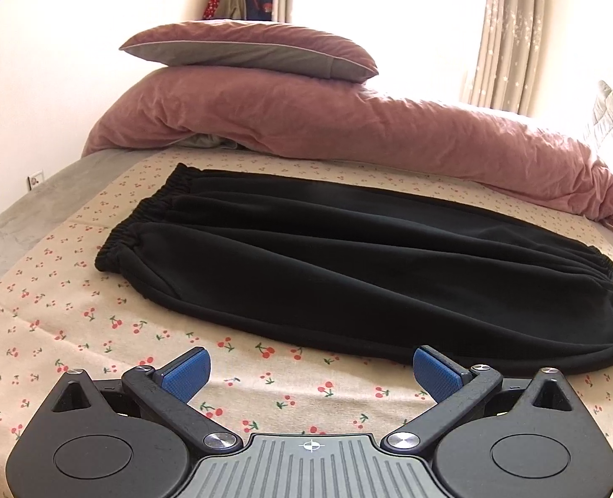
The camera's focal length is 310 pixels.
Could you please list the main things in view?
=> Black garment, pink bedding, pillow, patterned sheet, curtains, gripper
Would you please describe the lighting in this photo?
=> Bright light comes from the back of the room, washing out the window area.
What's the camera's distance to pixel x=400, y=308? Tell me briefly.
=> Close to 27.1 cm.
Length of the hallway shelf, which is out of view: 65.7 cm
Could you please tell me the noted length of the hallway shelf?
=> 65.7 cm
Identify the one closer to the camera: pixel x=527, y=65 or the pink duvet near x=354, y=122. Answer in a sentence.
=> The closer one is the pink duvet near x=354, y=122.
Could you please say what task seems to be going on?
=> The gripper seems to be about to handle or fold the black garment laid out on the bed.
